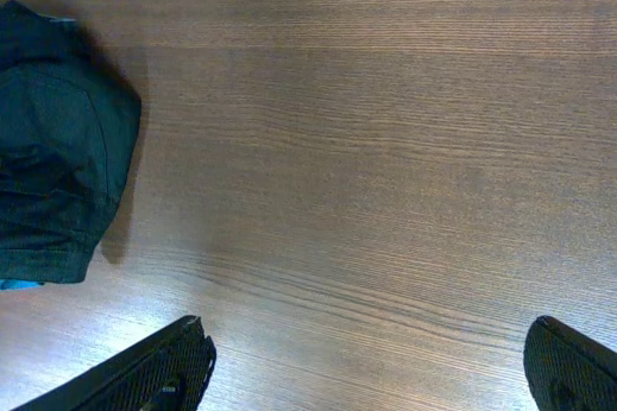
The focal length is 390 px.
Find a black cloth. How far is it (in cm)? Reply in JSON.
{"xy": [64, 114], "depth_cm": 43.4}
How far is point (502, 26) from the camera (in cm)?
35.3
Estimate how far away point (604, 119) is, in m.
0.334
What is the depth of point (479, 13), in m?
0.358
